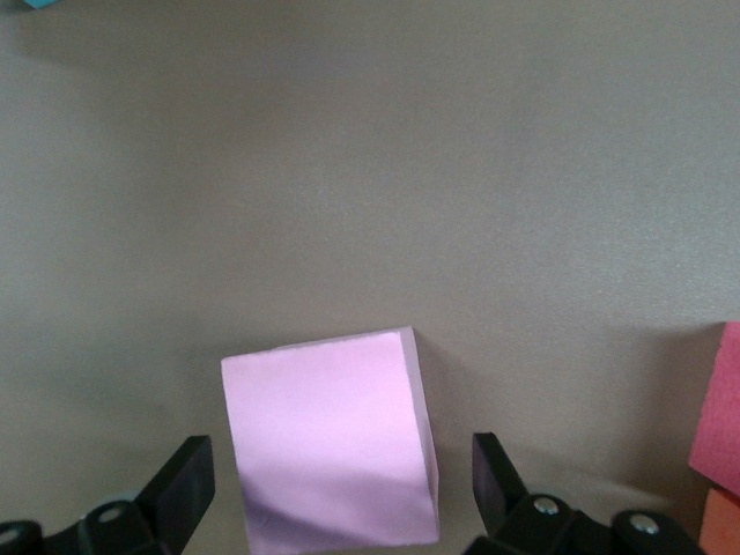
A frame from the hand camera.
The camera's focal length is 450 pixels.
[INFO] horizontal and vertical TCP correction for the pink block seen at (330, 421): 0.3 cm left, 1.9 cm up
